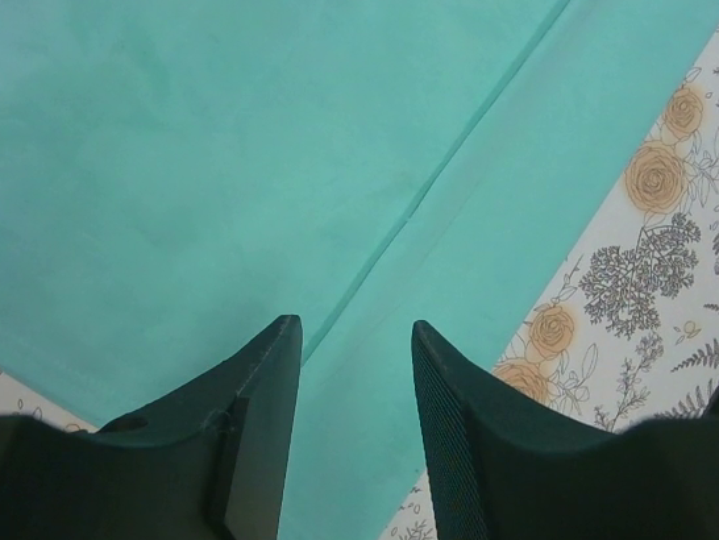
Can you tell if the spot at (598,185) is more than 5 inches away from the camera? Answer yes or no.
yes

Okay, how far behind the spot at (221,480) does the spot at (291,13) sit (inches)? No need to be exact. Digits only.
7

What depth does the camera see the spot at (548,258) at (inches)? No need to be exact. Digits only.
11

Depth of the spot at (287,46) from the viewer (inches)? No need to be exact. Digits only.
10

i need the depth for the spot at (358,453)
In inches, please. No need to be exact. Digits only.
11

